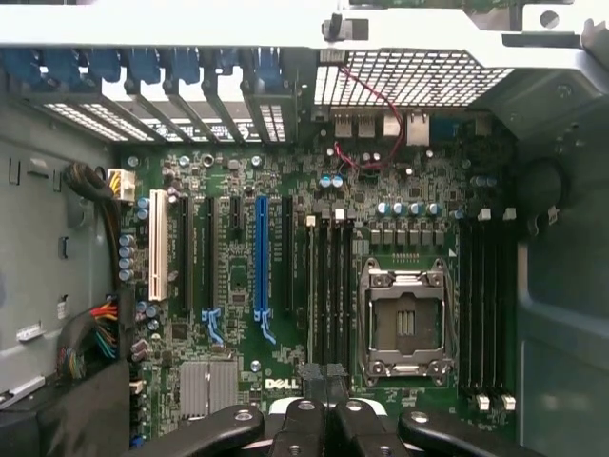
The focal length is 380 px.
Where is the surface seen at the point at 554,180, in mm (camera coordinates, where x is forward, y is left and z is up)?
(259, -175, 37)

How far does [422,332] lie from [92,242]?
265mm

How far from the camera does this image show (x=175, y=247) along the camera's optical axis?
0.304m

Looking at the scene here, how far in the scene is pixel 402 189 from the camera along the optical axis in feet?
1.002

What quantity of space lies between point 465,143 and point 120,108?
0.256 meters

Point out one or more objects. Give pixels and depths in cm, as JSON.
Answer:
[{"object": "socket", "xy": [405, 323], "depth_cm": 30.2}]

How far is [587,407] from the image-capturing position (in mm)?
231

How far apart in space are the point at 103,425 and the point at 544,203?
1.118ft

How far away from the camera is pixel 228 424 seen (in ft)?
0.306

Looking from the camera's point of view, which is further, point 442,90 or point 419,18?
point 442,90

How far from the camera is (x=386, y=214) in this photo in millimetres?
304

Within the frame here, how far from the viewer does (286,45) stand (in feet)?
0.506

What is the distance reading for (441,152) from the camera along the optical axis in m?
0.306

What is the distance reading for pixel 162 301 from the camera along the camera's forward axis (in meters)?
0.303

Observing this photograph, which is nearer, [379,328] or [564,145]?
[564,145]

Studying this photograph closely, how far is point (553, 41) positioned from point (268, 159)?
19.8 cm

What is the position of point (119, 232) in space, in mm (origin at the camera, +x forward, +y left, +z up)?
(301, 149, 0)

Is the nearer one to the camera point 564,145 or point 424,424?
point 424,424
